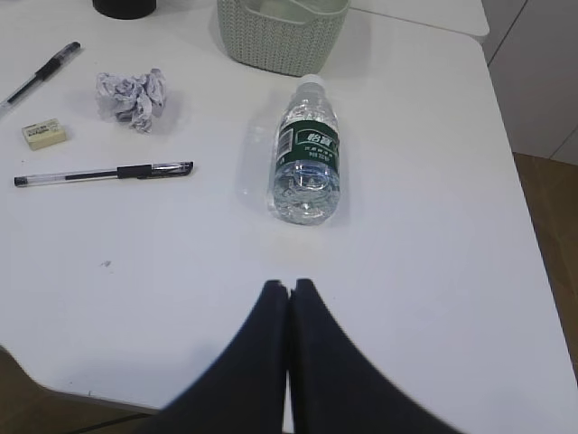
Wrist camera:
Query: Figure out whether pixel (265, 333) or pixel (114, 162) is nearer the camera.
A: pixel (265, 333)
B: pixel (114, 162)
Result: A
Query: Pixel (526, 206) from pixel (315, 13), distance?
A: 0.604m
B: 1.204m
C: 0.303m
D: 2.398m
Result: C
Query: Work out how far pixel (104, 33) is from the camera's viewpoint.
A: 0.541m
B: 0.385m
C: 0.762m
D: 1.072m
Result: A
